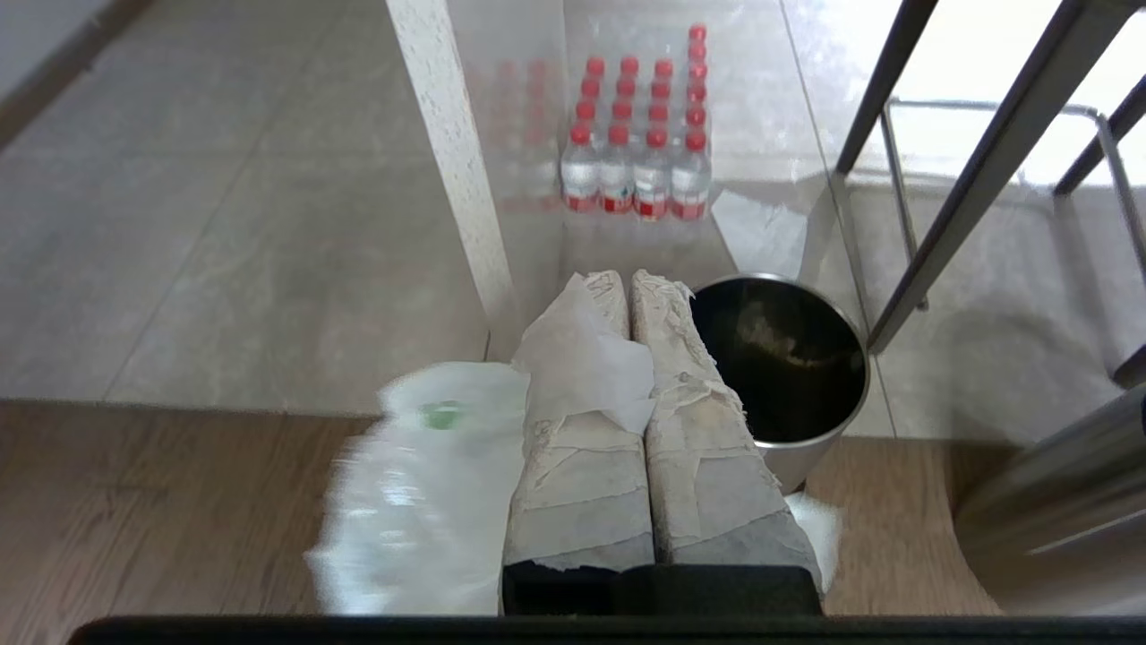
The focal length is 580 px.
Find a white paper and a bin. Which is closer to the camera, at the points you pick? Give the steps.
White paper: pixel (762, 227), depth ≈ 107.2 cm
Bin: pixel (777, 334), depth ≈ 66.1 cm
Compare the depths: 66.1 < 107.2
Closer: bin
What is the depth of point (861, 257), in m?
1.015
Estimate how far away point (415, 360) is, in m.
0.937
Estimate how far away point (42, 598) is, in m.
0.761
